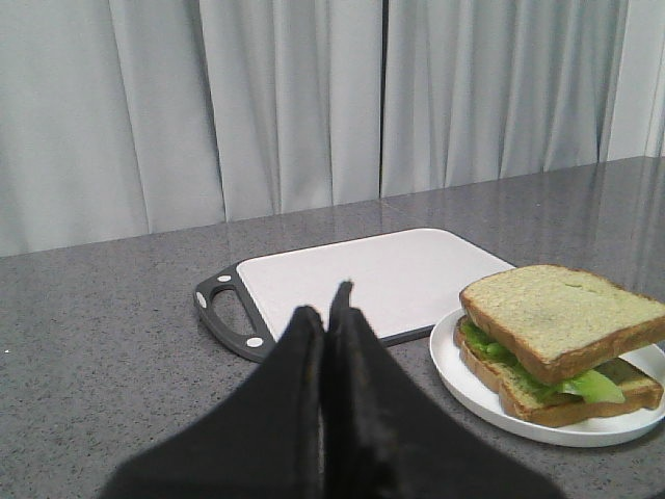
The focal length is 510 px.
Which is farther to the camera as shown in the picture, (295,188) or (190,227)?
(295,188)

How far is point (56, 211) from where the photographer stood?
70.8cm

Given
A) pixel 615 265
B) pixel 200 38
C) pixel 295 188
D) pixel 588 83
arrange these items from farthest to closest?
pixel 588 83, pixel 295 188, pixel 200 38, pixel 615 265

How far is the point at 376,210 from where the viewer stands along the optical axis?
83.7cm

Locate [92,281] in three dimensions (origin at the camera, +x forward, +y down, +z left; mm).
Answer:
(612, 65, 287)

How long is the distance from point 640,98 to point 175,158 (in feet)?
3.132

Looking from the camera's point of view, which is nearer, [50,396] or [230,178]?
[50,396]

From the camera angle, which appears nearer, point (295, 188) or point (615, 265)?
point (615, 265)

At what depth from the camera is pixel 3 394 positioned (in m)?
0.415

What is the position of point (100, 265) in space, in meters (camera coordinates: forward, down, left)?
(0.659, 0.050, 0.300)

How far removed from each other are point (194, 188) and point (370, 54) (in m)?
0.346

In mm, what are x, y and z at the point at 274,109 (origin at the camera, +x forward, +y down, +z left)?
(785, -180, 90)

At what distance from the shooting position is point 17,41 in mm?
628

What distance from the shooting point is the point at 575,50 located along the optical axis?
97.8cm

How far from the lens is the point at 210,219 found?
2.604 ft

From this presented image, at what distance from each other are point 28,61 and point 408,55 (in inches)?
21.62

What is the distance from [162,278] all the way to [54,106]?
0.273 meters

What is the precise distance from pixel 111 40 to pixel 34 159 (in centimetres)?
18.7

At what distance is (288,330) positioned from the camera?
0.359 feet

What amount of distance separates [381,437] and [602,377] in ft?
1.064

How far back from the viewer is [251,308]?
52.2 cm

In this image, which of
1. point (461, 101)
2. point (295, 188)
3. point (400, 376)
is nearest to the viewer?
point (400, 376)

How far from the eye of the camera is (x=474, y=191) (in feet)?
3.022
